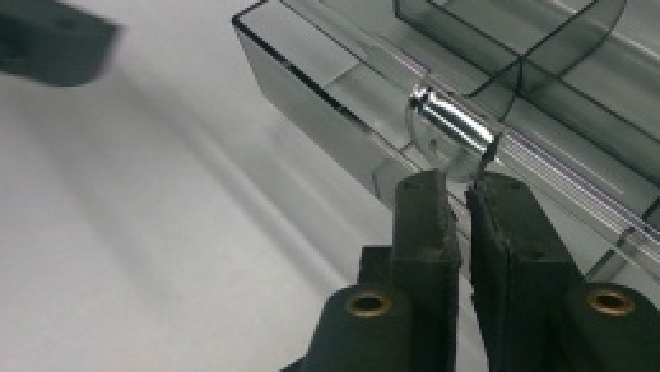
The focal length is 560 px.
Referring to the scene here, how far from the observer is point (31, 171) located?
0.694ft

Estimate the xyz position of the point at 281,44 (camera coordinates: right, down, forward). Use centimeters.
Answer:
(-1.5, -4.6, 18.4)

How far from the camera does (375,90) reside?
200 mm

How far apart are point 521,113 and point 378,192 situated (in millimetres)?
58

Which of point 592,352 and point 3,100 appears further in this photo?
point 3,100

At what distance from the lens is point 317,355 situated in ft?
0.206

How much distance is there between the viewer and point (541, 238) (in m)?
0.077

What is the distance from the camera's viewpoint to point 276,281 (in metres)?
0.168

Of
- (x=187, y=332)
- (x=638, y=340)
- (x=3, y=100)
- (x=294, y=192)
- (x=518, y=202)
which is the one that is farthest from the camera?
(x=3, y=100)

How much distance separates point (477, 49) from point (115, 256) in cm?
13.4

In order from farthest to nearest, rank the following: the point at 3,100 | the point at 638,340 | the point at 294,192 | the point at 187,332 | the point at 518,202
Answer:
the point at 3,100, the point at 294,192, the point at 187,332, the point at 518,202, the point at 638,340

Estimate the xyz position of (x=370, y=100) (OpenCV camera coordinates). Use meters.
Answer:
(0.015, -0.031, 0.198)

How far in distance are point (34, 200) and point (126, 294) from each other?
0.056m

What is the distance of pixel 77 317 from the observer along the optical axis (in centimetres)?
17.4

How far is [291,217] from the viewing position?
7.05 inches

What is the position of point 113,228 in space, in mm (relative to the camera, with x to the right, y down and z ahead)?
(-69, 14, 190)

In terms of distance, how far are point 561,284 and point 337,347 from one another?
3.2 centimetres

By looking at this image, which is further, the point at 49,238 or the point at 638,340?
the point at 49,238

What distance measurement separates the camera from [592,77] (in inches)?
7.36

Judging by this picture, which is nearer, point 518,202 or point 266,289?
point 518,202

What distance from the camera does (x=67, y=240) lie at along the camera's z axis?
191mm

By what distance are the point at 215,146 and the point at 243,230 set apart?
0.125 feet

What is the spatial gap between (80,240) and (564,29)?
170 millimetres
